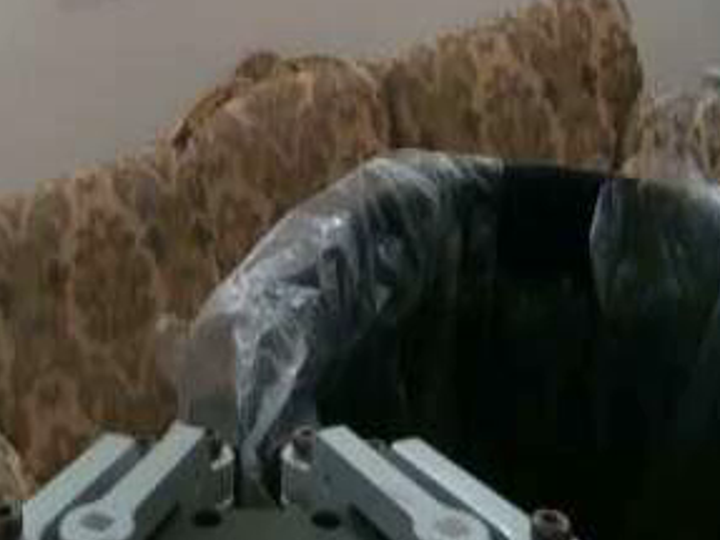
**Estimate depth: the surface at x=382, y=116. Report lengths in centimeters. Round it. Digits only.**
217

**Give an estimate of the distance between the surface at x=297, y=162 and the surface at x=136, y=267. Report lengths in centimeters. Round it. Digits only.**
45

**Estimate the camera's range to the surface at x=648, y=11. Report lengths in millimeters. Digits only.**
2874

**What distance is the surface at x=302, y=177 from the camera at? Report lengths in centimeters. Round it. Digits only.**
204

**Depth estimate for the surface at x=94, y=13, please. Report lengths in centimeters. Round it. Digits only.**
209

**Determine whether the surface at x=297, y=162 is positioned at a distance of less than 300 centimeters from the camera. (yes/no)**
Yes

